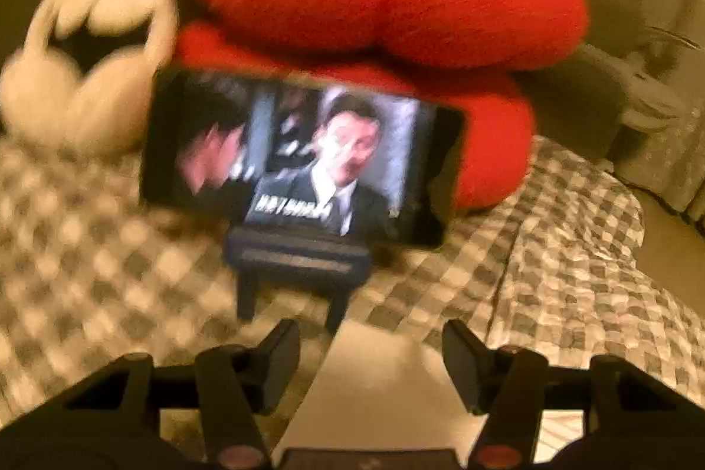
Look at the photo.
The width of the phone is 2.9 inches.
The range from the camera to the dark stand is 8.2 inches.
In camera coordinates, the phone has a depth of 8.2 inches.
